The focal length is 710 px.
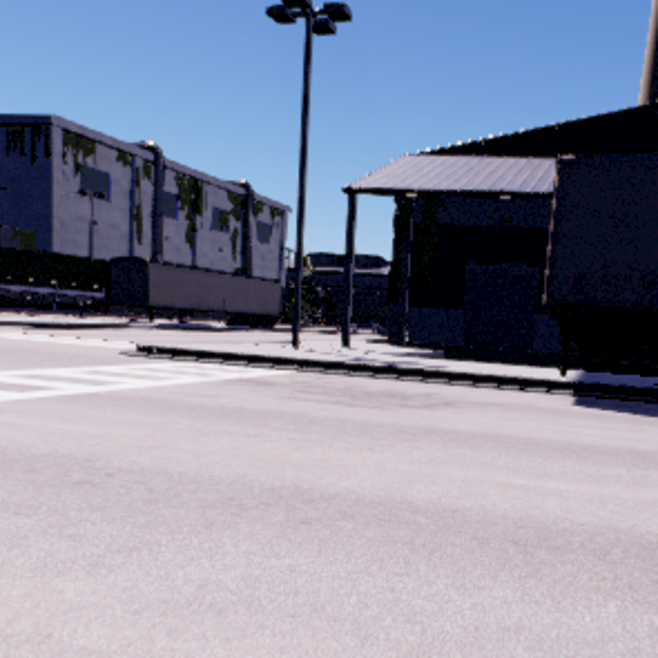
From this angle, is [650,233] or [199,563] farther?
[650,233]

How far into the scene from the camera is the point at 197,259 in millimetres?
83123

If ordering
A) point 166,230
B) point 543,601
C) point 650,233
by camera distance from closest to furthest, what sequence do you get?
point 543,601 < point 650,233 < point 166,230

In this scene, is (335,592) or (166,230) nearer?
(335,592)

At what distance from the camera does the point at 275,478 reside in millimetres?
5583

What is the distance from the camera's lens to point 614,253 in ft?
41.6

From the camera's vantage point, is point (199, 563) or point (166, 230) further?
point (166, 230)

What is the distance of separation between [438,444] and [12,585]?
4875 millimetres

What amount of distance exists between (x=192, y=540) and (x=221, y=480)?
1480 millimetres

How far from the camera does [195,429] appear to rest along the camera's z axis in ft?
25.6

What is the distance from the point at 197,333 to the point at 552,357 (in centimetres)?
1976

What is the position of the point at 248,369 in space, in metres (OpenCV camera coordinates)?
(-1.71, 1.01, 16.73)

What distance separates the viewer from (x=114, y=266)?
4534cm

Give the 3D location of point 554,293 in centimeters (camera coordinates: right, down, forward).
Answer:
(425, -64, 1302)

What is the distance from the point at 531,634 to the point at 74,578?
2081 millimetres

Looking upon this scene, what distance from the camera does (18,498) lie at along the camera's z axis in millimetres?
4782

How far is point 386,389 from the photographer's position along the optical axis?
44.6 ft

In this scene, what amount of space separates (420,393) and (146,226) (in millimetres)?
66593

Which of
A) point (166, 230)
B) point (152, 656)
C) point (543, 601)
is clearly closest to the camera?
point (152, 656)

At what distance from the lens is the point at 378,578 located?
134 inches

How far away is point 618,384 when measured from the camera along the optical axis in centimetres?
1436

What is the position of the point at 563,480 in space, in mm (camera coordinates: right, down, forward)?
(2037, 1324, 5843)

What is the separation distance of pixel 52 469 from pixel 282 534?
233cm
